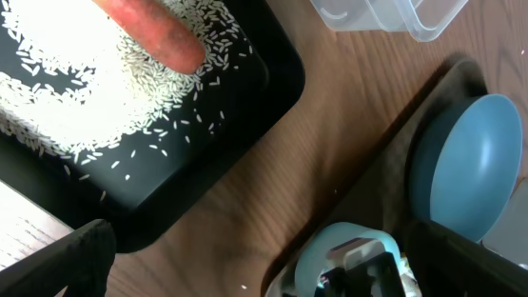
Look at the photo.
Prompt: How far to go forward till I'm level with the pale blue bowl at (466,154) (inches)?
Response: 11.8 in

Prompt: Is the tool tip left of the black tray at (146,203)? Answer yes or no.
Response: no

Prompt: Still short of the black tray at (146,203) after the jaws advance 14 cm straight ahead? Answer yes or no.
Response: no

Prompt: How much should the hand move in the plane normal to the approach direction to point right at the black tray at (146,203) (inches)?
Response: 3.4 in to the left / 3.3 in down

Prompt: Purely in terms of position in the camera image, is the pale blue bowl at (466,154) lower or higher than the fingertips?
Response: higher

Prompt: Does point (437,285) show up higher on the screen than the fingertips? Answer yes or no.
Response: no

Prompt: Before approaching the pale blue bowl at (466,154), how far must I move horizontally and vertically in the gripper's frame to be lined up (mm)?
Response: 289 mm to the right / 153 mm down

